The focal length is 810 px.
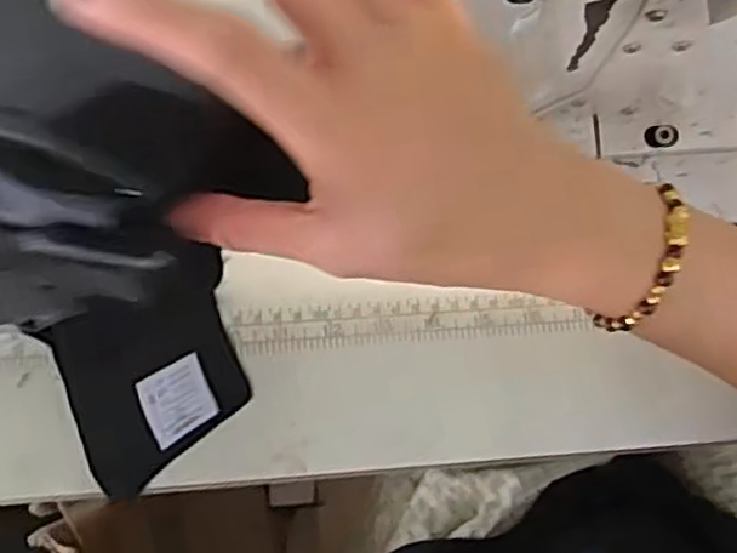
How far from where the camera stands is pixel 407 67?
0.22m

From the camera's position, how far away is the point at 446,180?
23.2cm

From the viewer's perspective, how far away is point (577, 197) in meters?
0.25

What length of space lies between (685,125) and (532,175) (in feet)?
0.68

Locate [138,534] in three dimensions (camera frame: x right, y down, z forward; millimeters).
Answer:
(-162, 186, 625)

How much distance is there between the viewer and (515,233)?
24.3cm

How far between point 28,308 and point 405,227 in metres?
0.13

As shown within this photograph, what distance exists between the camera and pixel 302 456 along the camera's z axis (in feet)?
1.32

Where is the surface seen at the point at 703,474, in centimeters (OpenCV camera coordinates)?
(24.5, 14.4, 56.8)

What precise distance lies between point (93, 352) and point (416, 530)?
0.31m

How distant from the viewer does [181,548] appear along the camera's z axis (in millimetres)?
700

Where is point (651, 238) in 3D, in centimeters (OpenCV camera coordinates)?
(9.2, -1.2, 24.9)

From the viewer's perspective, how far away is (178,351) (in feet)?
1.14

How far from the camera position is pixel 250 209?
242 mm

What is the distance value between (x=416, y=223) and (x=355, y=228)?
1.8 cm

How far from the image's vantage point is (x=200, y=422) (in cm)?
34.8

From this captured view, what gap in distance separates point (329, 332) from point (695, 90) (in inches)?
9.00
